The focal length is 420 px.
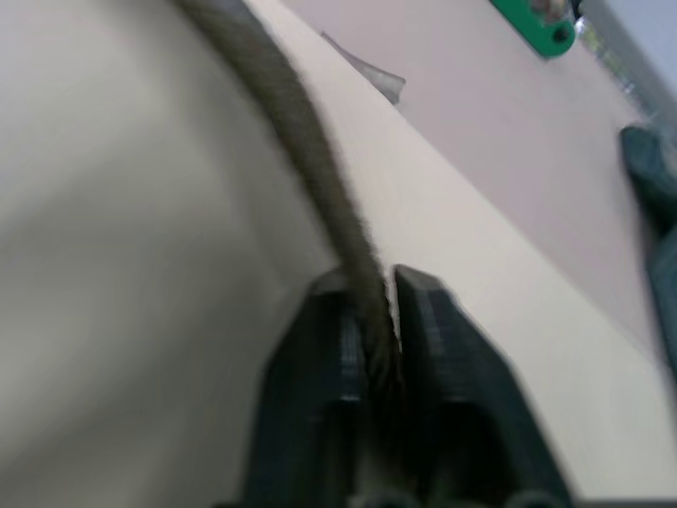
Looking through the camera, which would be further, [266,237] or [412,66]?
[412,66]

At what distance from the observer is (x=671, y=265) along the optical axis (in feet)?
0.833

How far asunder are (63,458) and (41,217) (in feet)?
0.128

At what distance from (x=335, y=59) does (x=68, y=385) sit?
0.404 ft

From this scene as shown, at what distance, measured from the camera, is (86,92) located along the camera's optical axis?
3.26 inches

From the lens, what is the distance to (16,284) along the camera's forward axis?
0.065 meters

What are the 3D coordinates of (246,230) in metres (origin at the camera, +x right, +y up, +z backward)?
(-0.019, 0.005, -0.090)

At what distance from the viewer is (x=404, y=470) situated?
0.068m

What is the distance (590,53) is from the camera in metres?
0.423

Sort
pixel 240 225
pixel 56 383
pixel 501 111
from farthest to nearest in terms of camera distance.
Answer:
pixel 501 111 > pixel 240 225 > pixel 56 383

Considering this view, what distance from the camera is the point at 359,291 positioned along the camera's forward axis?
0.241 feet

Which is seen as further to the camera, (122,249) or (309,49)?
(309,49)

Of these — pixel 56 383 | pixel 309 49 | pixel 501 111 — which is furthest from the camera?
pixel 501 111

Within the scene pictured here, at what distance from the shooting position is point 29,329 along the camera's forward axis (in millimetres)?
63

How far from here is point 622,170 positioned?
1.006 feet

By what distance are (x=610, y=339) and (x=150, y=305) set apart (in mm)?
191

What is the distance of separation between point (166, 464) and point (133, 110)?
2.72 inches

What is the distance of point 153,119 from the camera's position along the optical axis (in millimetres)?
89

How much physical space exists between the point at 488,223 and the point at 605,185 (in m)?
0.162

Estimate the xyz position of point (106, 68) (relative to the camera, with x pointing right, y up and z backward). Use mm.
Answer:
(-49, 40, -87)

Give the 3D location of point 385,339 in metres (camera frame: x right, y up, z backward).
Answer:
(0.008, -0.015, -0.072)
